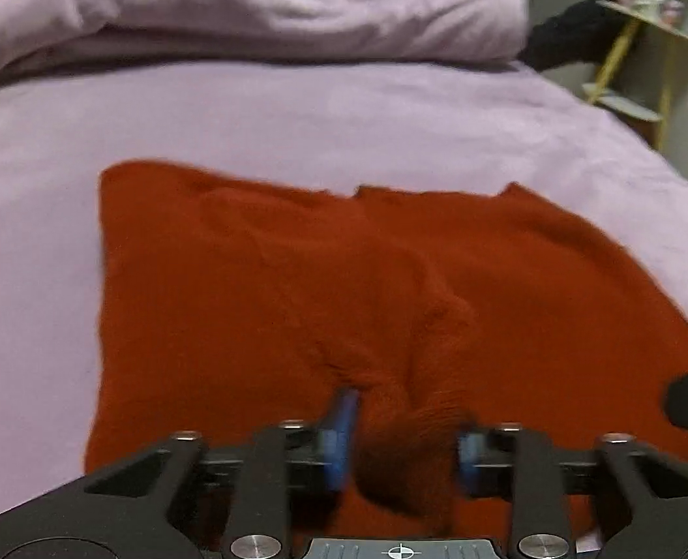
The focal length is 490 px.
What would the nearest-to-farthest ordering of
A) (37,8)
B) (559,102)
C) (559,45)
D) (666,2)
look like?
1. (37,8)
2. (559,102)
3. (666,2)
4. (559,45)

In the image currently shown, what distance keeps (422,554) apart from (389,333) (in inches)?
4.83

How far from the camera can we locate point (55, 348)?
21.4 cm

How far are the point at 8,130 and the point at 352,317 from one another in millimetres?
471

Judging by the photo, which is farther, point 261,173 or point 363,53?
point 363,53

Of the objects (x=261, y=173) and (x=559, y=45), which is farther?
(x=559, y=45)

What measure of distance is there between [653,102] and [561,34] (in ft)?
1.792

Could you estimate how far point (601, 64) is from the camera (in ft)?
6.141

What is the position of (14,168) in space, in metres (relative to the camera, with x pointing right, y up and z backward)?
(-0.296, 0.098, -0.353)

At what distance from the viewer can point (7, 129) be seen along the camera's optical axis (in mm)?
419

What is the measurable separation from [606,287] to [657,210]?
0.216 meters

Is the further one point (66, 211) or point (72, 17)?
point (72, 17)

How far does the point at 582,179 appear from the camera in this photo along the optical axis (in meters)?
0.428

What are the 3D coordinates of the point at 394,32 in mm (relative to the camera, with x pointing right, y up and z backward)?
(68, 377, -674)

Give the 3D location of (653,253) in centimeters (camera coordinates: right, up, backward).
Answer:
(24.8, 2.2, -33.7)

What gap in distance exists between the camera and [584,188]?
16.25 inches

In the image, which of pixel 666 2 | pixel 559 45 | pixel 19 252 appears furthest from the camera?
pixel 559 45

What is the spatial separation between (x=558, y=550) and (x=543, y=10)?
320.8 cm

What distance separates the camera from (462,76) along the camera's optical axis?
0.677 metres

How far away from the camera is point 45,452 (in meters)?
0.169

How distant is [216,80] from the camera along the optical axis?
0.552 metres

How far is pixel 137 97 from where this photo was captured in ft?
1.629

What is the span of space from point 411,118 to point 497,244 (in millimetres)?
260
